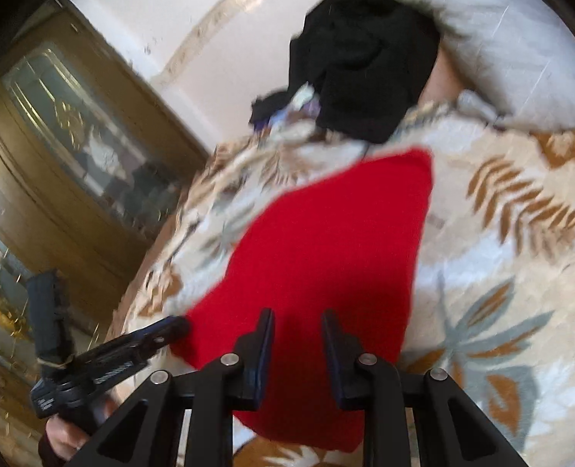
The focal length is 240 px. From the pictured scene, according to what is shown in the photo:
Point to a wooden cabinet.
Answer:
[60,154]

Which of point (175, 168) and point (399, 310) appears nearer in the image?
point (399, 310)

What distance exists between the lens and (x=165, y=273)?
41.7 centimetres

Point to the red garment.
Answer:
(328, 250)

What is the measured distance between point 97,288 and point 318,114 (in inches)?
40.64

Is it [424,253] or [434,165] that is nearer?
[424,253]

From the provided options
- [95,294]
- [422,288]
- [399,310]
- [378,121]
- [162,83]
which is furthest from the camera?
[162,83]

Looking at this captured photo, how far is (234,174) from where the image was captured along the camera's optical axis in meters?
0.589

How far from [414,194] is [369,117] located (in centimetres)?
25.0

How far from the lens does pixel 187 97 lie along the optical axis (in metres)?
1.004

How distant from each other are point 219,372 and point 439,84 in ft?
1.705

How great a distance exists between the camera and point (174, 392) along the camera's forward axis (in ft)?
0.201

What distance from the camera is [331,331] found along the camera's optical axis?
0.093 meters

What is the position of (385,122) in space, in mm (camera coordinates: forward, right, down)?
(351, 166, -195)

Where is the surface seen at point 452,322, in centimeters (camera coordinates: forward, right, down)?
(13.7, 12.4, 6.5)

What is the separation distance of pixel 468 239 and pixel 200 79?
3.871ft

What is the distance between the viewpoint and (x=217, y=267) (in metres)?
0.356

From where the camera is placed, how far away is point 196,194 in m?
0.617

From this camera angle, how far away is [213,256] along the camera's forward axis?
1.273 feet
